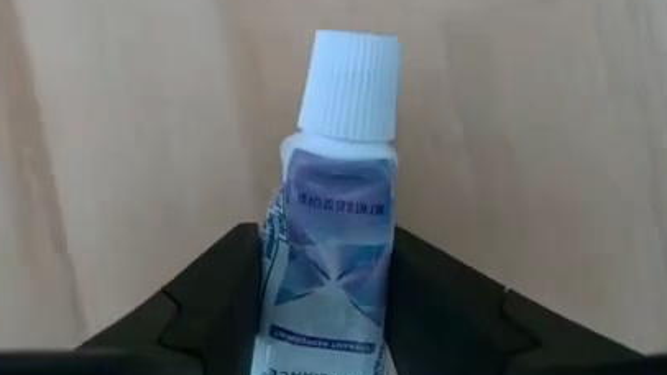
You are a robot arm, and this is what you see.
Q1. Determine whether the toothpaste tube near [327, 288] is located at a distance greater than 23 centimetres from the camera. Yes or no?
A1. No.

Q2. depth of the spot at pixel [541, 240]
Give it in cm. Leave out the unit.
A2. 11.8

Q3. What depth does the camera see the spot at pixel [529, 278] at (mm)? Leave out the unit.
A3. 119

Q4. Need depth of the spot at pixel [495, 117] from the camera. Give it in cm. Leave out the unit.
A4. 11.6

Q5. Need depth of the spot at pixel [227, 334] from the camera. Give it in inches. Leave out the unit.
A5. 2.9

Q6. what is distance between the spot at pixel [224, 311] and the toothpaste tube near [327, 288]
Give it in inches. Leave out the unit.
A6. 1.1

